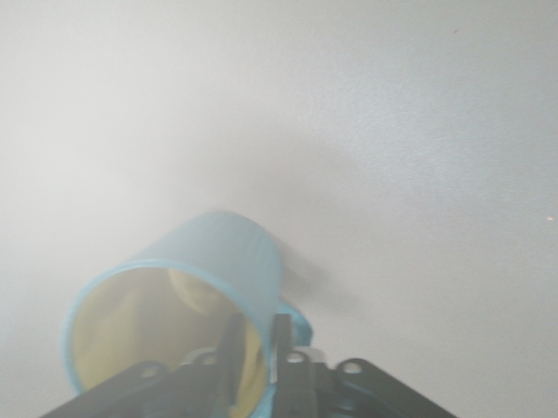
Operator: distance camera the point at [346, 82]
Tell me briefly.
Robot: About 0.184m from the camera.
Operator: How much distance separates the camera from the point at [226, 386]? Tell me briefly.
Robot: 0.122m.
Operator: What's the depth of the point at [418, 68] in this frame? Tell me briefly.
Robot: It's 0.179m away.
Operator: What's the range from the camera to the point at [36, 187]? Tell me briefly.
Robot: About 0.211m from the camera.
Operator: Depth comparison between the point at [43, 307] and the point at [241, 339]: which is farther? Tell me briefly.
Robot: The point at [43, 307] sits farther back.
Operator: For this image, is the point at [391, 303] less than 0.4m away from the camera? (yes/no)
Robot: Yes.
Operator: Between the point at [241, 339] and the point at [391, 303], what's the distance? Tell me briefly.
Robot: Straight line: 0.106m.
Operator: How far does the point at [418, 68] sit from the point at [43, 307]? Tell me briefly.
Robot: Roughly 0.280m.
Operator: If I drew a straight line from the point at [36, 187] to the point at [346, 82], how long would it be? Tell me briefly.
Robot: 0.201m or so.
